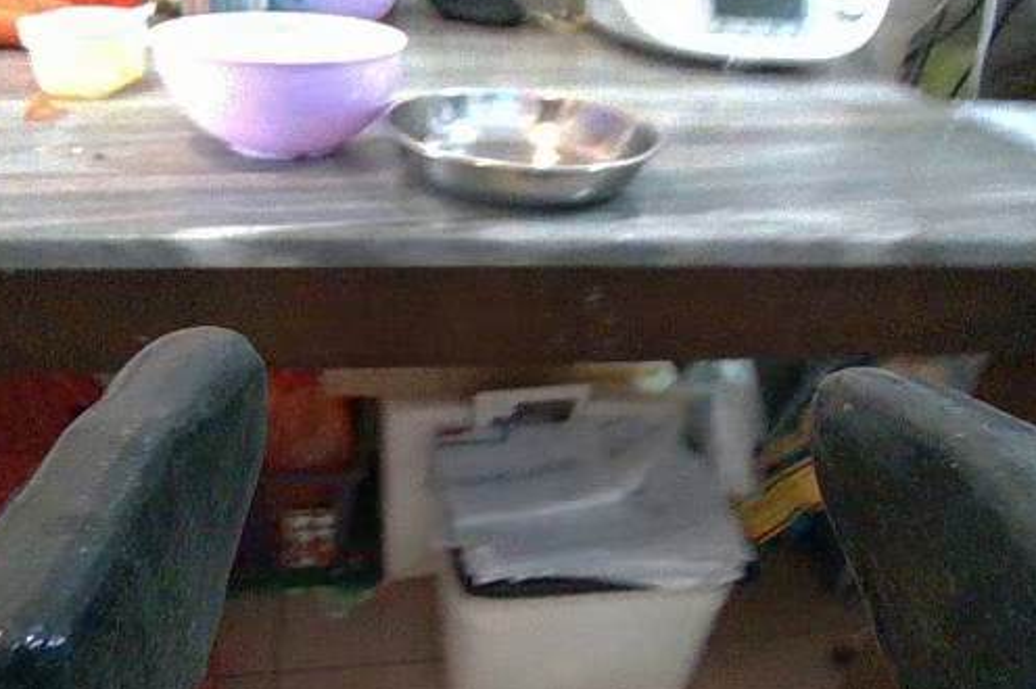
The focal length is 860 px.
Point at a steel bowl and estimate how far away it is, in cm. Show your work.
Position in the image: (510, 147)
Opposite edges: (404, 148), (656, 148)
Size in pixels = 656 - 404 = 252 px
Physical size ~ 13.7 cm
Distance = focal length * physical size / size in pixels = 860 * 13.7 / 252 = 46.8 cm
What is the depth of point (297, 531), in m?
1.092
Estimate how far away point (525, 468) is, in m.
0.927
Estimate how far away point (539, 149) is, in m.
0.509
